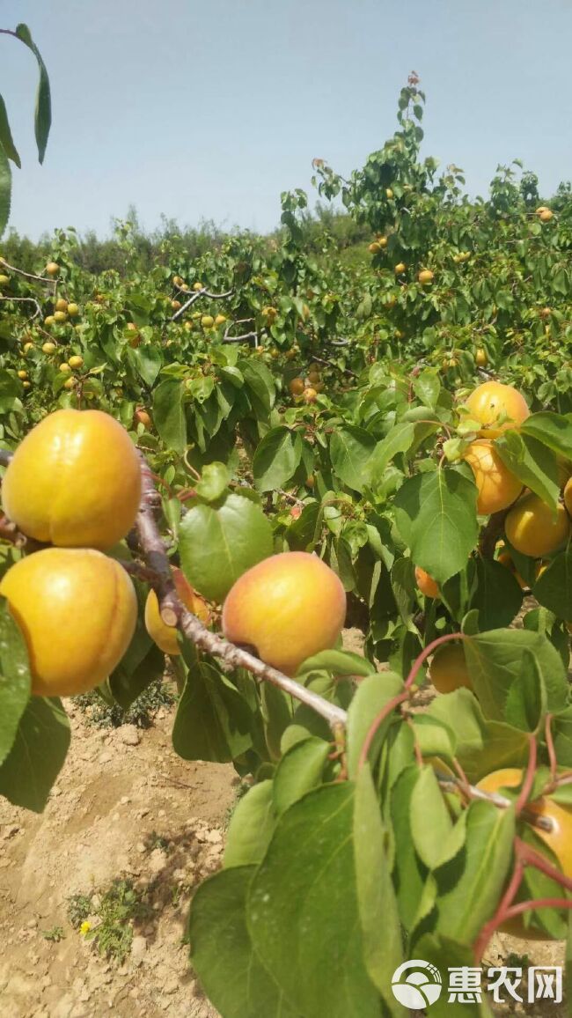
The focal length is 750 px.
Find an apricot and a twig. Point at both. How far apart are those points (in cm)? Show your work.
Apricot: pixel (286, 608), depth ≈ 30.2 cm
Twig: pixel (197, 628), depth ≈ 30.1 cm
Difference across the image ≈ 3.6 cm
Depth difference = 30.2 − 30.1 = 0.1 cm
Straight-line distance = √(difference across the image² + depth difference²) = √(3.6² + 0.1²) = 3.6 cm
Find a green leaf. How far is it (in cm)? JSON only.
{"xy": [407, 850], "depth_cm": 23.8}
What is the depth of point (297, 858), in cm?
22.9
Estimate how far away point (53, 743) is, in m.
0.32
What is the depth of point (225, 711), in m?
0.38
